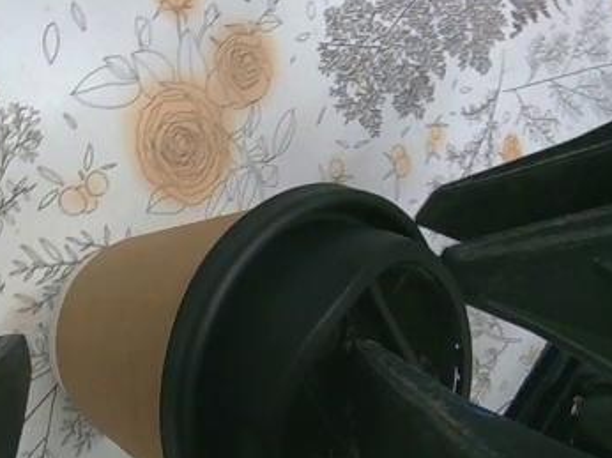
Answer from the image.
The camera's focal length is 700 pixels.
How long would a straight line from the spot at (142,425) to the round black lid at (321,370) be? Tell me briefly. -> Somewhere around 41 mm.
Figure out whether the round black lid at (321,370) or the spot at (556,101) is nearer the camera. Tell me briefly. -> Going with the round black lid at (321,370).
Need depth of the spot at (57,103) from the camera. Tell me briefly. -> I'd estimate 211 mm.
What's the depth of the spot at (142,425) in this frame? Tell me briefly. -> 146 mm, roughly.
